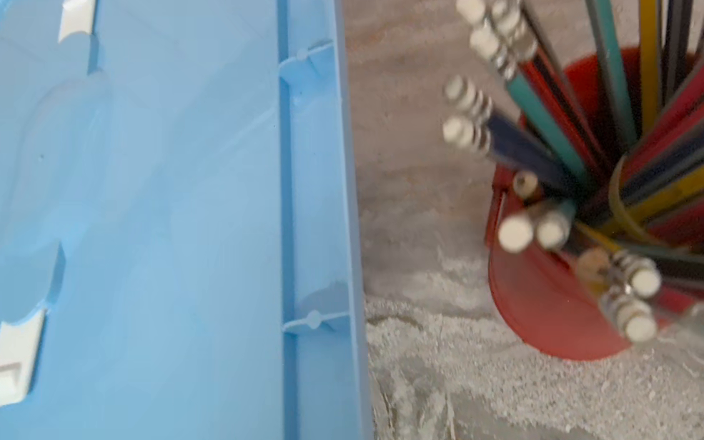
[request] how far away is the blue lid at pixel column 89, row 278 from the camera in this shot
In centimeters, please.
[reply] 15.6 cm
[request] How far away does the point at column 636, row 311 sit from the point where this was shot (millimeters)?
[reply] 100 mm
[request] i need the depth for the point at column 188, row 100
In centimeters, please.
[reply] 16.8 cm
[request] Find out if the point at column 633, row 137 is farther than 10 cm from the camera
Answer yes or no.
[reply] Yes
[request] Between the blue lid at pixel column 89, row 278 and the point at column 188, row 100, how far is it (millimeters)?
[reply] 64 mm
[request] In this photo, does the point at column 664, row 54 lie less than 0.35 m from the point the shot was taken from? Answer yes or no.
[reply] Yes
